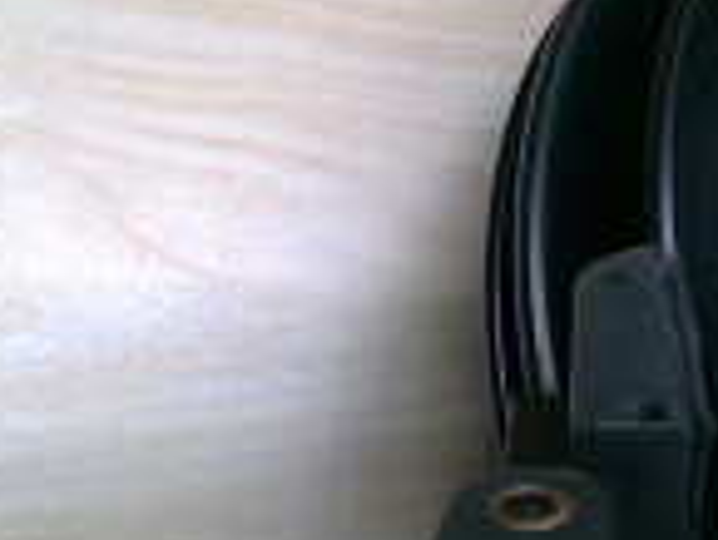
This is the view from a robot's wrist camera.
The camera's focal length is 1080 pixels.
Quick one: the point at (393, 304) or the point at (393, 32), which is farther out from the camera?
Answer:
point at (393, 32)
Which of the point at (319, 235) and the point at (646, 265) is at the greater distance from the camera?
Answer:
point at (319, 235)
Let me know the depth of the point at (32, 27). Give it in m. Leave out the unit.
Answer:
0.165
What is the direct line distance between the point at (403, 185) and the point at (527, 532)? Give it in m. Leave out the unit.
Answer:
0.106
